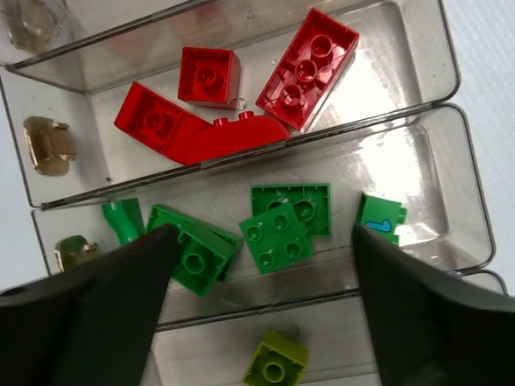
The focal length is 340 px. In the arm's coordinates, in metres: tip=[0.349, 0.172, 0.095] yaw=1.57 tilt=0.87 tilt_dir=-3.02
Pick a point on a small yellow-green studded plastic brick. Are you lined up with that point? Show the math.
Small yellow-green studded plastic brick: at (279, 363)
Where the gripper would land if lowered vertically: (276, 223)
Gap right in the picture ≈ -0.001 m
Gap up in the picture ≈ -0.091 m
Picture right, in the arm's axes = (cos(yaw), sin(yaw)) = (cos(1.57), sin(1.57)) = (0.001, 1.000)
Picture up, in the arm's axes = (-sin(yaw), cos(yaw)) = (-1.000, 0.001)
Move = gap right × picture right + gap up × picture up = -0.001 × (0.001, 1.000) + (-0.091) × (-1.000, 0.001) = (0.091, -0.001) m
New position = tip + move = (0.349, 0.172) + (0.091, -0.001) = (0.440, 0.171) m
Length of the move = √(0.091² + (-0.001)²) = 0.091 m
Lined up (within 0.02 m)? 0.091 ≥ 0.02, so no
